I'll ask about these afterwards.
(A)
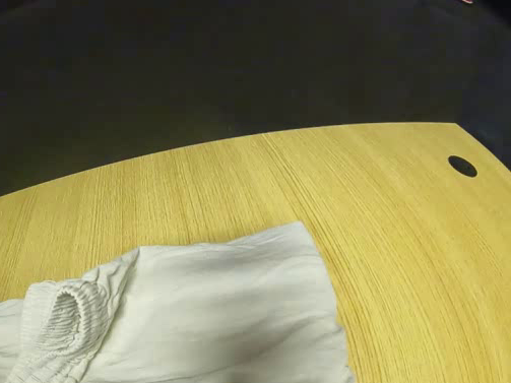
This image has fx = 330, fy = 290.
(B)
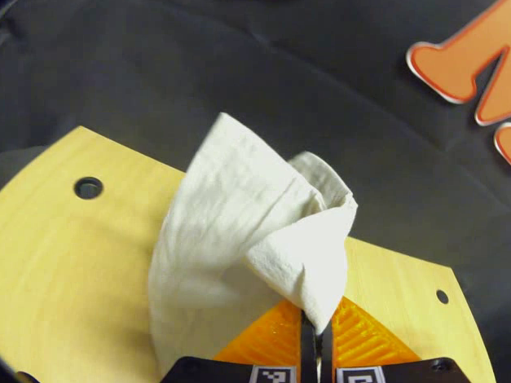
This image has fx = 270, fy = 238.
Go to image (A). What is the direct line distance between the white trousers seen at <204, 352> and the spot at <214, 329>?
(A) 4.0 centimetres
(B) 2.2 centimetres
(B) 2.2 centimetres
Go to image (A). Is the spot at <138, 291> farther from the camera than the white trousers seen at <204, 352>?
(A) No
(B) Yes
(B) Yes
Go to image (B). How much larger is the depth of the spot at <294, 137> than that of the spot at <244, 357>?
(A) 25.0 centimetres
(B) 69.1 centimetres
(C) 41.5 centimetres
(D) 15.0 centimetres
(A) 25.0 centimetres
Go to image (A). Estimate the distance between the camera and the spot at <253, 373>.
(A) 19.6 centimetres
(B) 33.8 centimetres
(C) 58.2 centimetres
(A) 19.6 centimetres
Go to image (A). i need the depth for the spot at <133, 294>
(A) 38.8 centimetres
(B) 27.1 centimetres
(B) 27.1 centimetres
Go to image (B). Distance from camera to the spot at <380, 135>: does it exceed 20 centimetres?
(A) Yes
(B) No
(A) Yes
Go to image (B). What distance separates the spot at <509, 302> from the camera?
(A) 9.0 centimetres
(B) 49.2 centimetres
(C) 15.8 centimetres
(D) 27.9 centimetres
(B) 49.2 centimetres
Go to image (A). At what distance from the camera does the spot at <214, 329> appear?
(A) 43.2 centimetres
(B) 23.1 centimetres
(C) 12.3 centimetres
(B) 23.1 centimetres
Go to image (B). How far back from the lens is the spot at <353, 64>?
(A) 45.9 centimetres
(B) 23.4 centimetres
(B) 23.4 centimetres
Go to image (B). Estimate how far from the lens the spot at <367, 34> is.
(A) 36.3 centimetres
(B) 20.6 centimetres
(B) 20.6 centimetres
